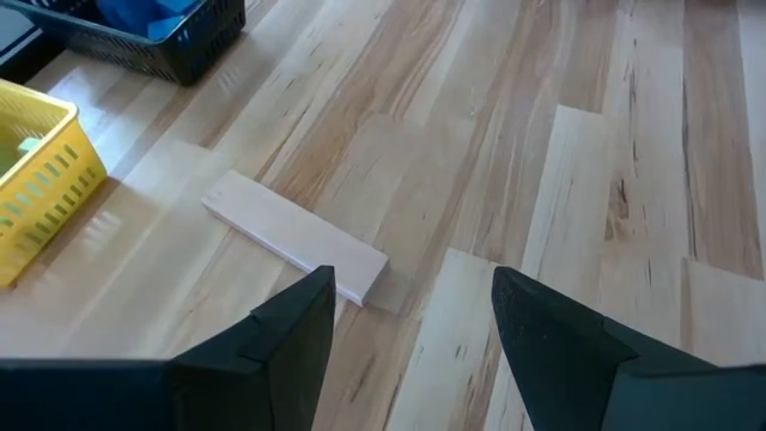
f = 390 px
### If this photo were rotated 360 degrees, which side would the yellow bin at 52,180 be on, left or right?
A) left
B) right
A

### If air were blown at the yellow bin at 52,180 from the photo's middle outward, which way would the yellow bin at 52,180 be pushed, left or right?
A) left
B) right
A

